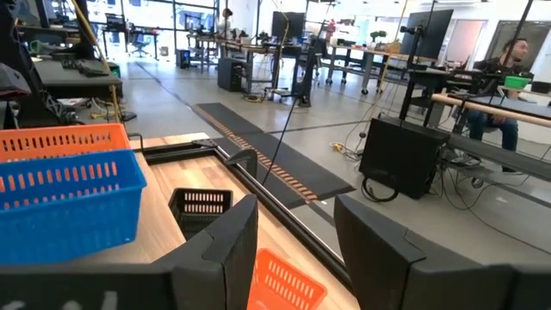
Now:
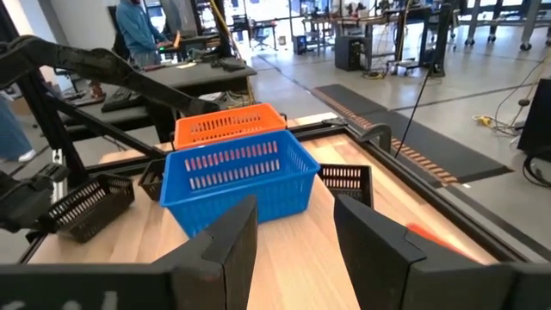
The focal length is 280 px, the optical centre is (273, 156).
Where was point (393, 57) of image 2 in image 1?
[270, 84]
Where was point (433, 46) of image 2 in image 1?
[302, 80]
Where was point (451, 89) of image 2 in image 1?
[315, 119]
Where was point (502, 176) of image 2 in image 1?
[348, 193]
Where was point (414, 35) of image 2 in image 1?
[288, 68]
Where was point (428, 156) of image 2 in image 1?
[295, 176]
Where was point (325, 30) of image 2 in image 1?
[209, 49]
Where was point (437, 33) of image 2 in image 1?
[305, 69]
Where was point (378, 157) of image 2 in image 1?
[243, 180]
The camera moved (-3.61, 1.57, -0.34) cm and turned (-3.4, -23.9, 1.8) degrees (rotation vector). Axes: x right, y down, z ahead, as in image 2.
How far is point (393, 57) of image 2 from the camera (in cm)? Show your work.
Match in image 1: (270, 84)
Lens distortion: small
Corrected for the turn = (270, 84) rotated by (3.4, 23.9, -1.8) degrees = (392, 57)
Parallax in x = 392 − 393 = -1 px, too small to triangulate
Depth by eye ≈ 481.6 cm
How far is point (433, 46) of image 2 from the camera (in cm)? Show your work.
Match in image 1: (302, 80)
Lens distortion: small
Corrected for the turn = (302, 80) rotated by (3.4, 23.9, -1.8) degrees = (432, 46)
Parallax in x = 432 − 433 = -1 px, too small to triangulate
Depth by eye ≈ 422.0 cm
